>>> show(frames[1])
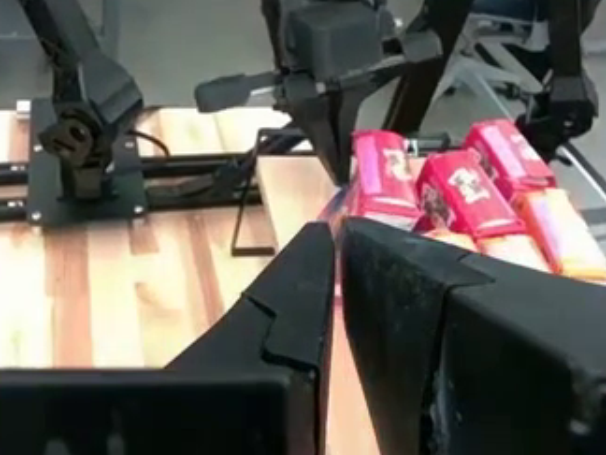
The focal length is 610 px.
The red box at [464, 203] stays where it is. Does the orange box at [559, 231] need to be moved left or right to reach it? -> left
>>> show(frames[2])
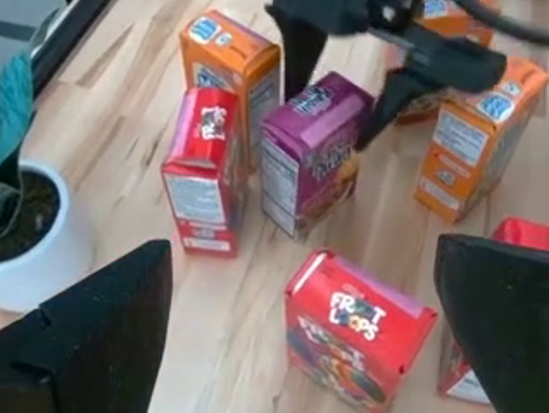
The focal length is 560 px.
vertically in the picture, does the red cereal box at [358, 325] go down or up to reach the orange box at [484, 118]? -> up
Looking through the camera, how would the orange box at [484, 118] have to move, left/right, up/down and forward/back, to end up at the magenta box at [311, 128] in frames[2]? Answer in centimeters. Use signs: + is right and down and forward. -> (-11.5, 0.7, 0.4)
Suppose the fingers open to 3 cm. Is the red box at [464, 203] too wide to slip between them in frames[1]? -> Yes.
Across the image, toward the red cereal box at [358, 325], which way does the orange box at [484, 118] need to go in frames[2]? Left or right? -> left
